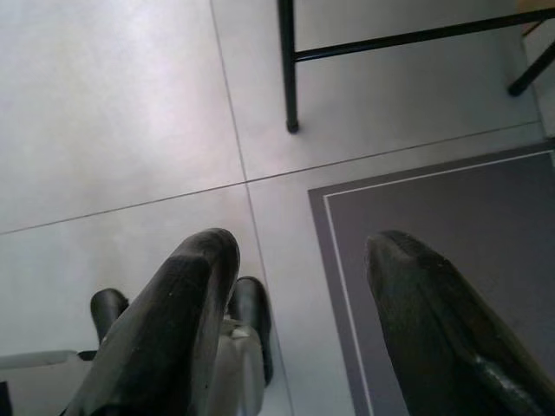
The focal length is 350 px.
**Question:** what depth is the spot at (55, 228) at
(Unit: inches) Digits only.
**Answer:** 26.1

**Question:** what depth is the spot at (341, 380) at
(Unit: inches) Digits only.
**Answer:** 24.7

**Question:** what depth is the spot at (212, 53) at
(Unit: inches) Digits only.
**Answer:** 26.4

**Question:** what depth is the spot at (272, 321) at
(Unit: inches) Digits only.
**Answer:** 25.1

